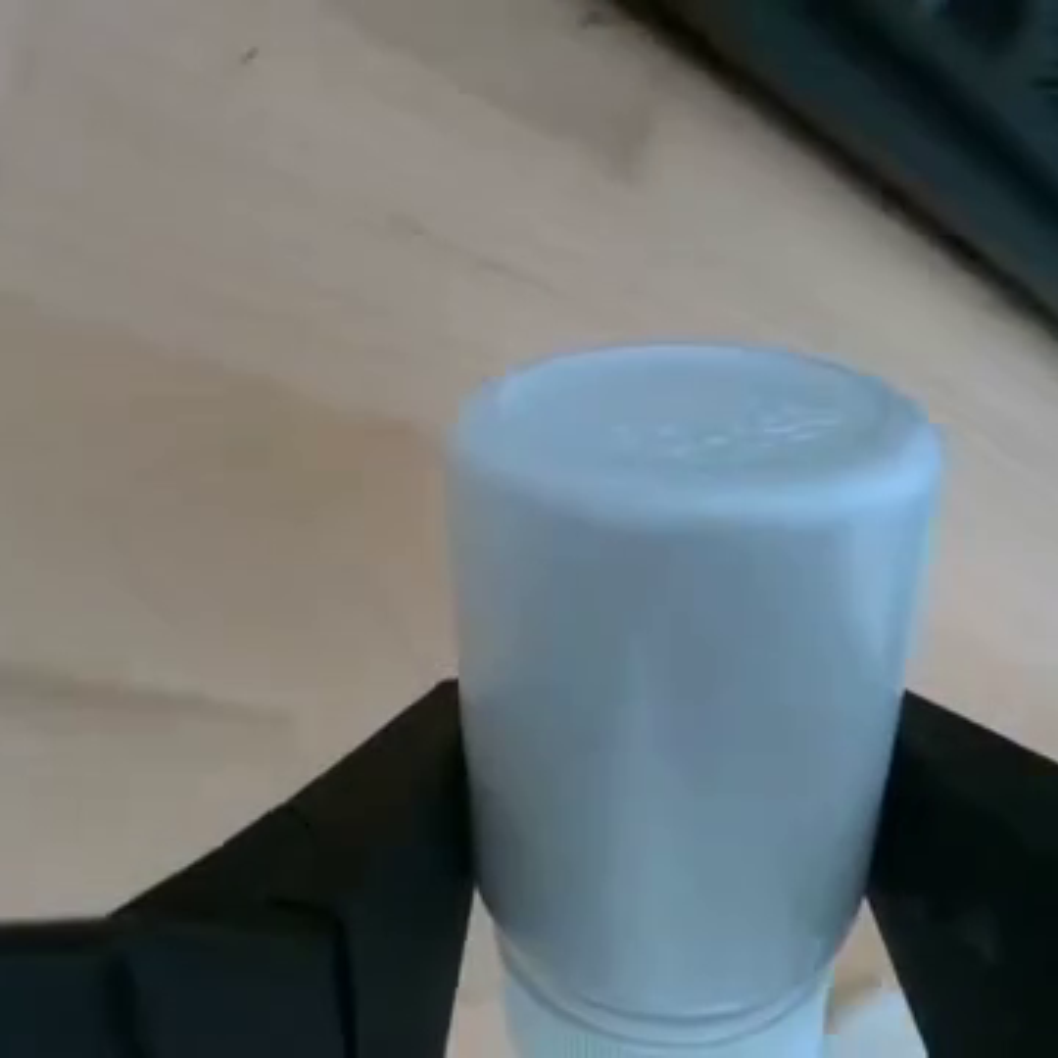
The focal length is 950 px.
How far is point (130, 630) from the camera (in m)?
0.13
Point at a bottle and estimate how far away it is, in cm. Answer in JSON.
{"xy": [686, 648], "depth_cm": 7.1}
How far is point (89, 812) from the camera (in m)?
0.14
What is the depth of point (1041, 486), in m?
0.20
